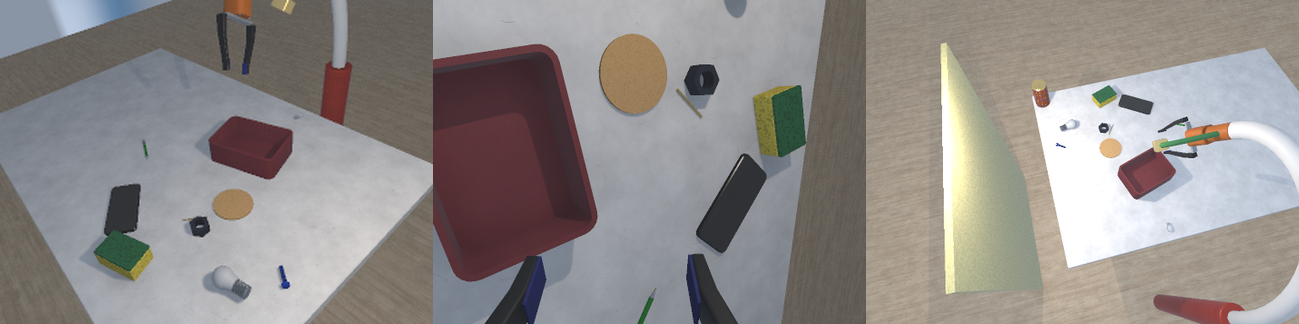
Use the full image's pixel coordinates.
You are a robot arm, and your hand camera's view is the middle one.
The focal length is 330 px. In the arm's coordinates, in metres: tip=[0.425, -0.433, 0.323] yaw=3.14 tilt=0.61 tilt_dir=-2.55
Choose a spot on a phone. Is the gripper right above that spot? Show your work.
Phone: pixel (731, 203)
Going straight down, the gripper lands at: (514, 171)
Error right in the picture ≈ 0.314 m
Error up in the picture ≈ -0.087 m
Picture right, in the arm's axes = (cos(yaw), sin(yaw)) = (cos(3.14), sin(3.14)) = (-1.000, 0.002)
Picture up, in the arm's axes = (-sin(yaw), cos(yaw)) = (-0.002, -1.000)
Move = error right × picture right + error up × picture up = 0.314 × (-1.000, 0.002) + (-0.087) × (-0.002, -1.000) = (-0.314, 0.088) m
New position = tip + move = (0.425, -0.433) + (-0.314, 0.088) = (0.111, -0.345) m
Distance to move = √((-0.314)² + 0.088²) = 0.326 m
Lined up (within 0.02 m)? 0.326 ≥ 0.02, so no
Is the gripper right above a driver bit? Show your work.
Driver bit: pixel (688, 102)
Going straight down, the gripper lands at: (514, 171)
Error right in the picture ≈ 0.229 m
Error up in the picture ≈ 0.068 m
Picture right, in the arm's axes = (cos(yaw), sin(yaw)) = (cos(3.14), sin(3.14)) = (-1.000, 0.002)
Picture up, in the arm's axes = (-sin(yaw), cos(yaw)) = (-0.002, -1.000)
Move = error right × picture right + error up × picture up = 0.229 × (-1.000, 0.002) + 0.068 × (-0.002, -1.000) = (-0.229, -0.068) m
New position = tip + move = (0.425, -0.433) + (-0.229, -0.068) = (0.196, -0.501) m
Distance to move = √((-0.229)² + (-0.068)²) = 0.239 m
Lined up (within 0.02 m)? 0.239 ≥ 0.02, so no
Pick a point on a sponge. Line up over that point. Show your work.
Sponge: pixel (780, 120)
Going straight down, the gripper lands at: (514, 171)
Error right in the picture ≈ 0.371 m
Error up in the picture ≈ 0.040 m
Picture right, in the arm's axes = (cos(yaw), sin(yaw)) = (cos(3.14), sin(3.14)) = (-1.000, 0.002)
Picture up, in the arm's axes = (-sin(yaw), cos(yaw)) = (-0.002, -1.000)
Move = error right × picture right + error up × picture up = 0.371 × (-1.000, 0.002) + 0.040 × (-0.002, -1.000) = (-0.371, -0.039) m
New position = tip + move = (0.425, -0.433) + (-0.371, -0.039) = (0.054, -0.472) m
Distance to move = √((-0.371)² + (-0.039)²) = 0.373 m
Lined up to begin with (within 0.02 m)? 0.373 ≥ 0.02, so no
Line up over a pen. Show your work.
Pen: pixel (643, 316)
Going straight down, the gripper lands at: (514, 171)
Error right in the picture ≈ 0.153 m
Error up in the picture ≈ -0.224 m
Picture right, in the arm's axes = (cos(yaw), sin(yaw)) = (cos(3.14), sin(3.14)) = (-1.000, 0.002)
Picture up, in the arm's axes = (-sin(yaw), cos(yaw)) = (-0.002, -1.000)
Move = error right × picture right + error up × picture up = 0.153 × (-1.000, 0.002) + (-0.224) × (-0.002, -1.000) = (-0.153, 0.224) m
New position = tip + move = (0.425, -0.433) + (-0.153, 0.224) = (0.272, -0.209) m
Distance to move = √((-0.153)² + 0.224²) = 0.271 m
Lined up to begin with (within 0.02 m)? 0.271 ≥ 0.02, so no
